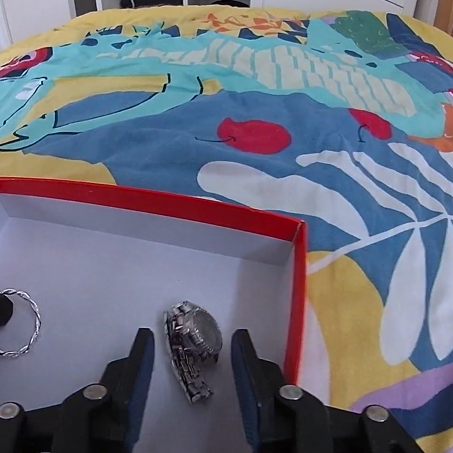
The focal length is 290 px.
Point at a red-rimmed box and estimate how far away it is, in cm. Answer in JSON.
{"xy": [103, 257], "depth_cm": 16.7}
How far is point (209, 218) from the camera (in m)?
0.15
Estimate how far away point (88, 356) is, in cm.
13.7
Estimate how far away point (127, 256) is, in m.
0.17
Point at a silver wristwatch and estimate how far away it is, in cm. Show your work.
Position in the image: (192, 331)
Edge pixels: (170, 355), (222, 345)
Span in pixels = sqrt((222 - 170)^2 + (355 - 345)^2) = 53 px
Actual span ≈ 2.5 cm
Distance from the camera = focal length * actual span / span in pixels = 290 * 2.5 / 53 = 13.7 cm
